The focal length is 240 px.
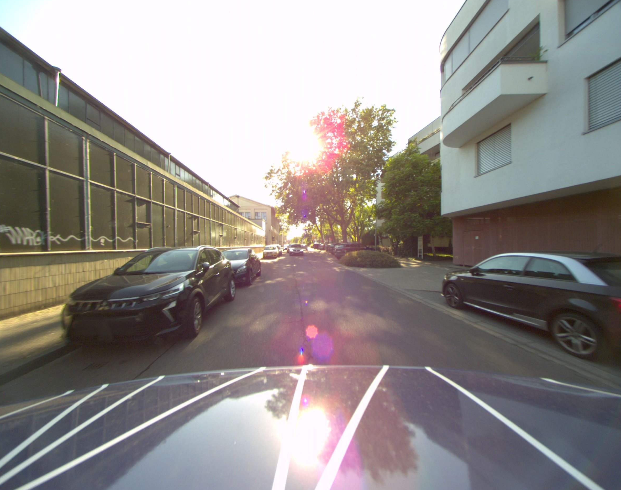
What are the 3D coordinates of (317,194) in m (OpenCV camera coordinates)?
(0.76, -6.35, 29.91)

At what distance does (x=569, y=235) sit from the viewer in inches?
343

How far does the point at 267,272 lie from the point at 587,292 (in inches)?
498

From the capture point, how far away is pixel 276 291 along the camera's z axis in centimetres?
850

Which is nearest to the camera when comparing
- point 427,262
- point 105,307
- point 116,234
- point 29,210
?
point 105,307

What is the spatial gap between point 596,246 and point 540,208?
2353mm

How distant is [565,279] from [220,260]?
22.5 feet

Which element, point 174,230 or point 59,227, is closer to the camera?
point 59,227

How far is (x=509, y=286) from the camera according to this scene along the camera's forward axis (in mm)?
4246

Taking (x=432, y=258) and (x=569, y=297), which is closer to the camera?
(x=569, y=297)

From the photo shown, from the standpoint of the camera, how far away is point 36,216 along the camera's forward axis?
5096mm

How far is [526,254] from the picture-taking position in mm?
10347

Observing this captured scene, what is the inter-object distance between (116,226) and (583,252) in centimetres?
1541

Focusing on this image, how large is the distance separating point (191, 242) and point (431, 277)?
12.7 m

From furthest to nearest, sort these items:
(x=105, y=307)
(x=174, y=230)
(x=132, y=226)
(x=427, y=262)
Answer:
(x=427, y=262)
(x=174, y=230)
(x=132, y=226)
(x=105, y=307)

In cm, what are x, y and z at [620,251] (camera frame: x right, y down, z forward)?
(920, 19, 734)

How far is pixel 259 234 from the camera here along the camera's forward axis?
40.9 m

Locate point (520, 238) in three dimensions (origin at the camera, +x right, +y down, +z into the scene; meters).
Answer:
(9.10, -0.28, 10.60)

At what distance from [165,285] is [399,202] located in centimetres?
2027

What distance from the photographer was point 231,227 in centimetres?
2157

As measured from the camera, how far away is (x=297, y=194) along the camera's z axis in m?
32.1

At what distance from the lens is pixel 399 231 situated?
745 inches

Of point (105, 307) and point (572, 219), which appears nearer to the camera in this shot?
point (105, 307)
